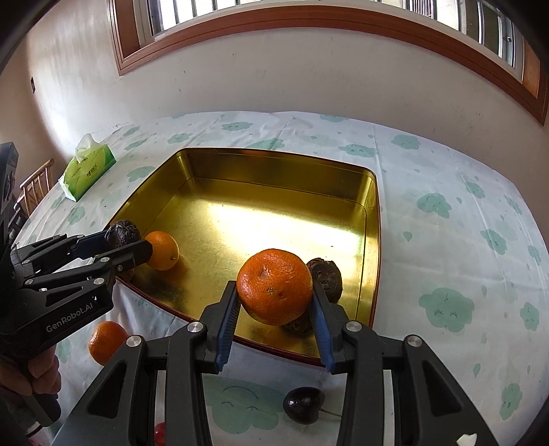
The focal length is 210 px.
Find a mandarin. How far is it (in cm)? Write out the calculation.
Location: (273, 281)
Edges: (258, 252), (292, 320)
Size in pixels = sqrt((292 - 258)^2 + (320 - 252)^2) = 76 px
Physical size ≈ 3.9 cm
Distance = focal length * physical size / size in pixels = 210 * 3.9 / 76 = 10.8 cm
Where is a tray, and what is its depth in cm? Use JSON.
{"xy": [227, 205], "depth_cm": 23.8}
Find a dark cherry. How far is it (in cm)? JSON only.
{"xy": [302, 405], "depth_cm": 9.6}
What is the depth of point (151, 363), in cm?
6.0
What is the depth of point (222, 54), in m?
0.436
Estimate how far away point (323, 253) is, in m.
0.190
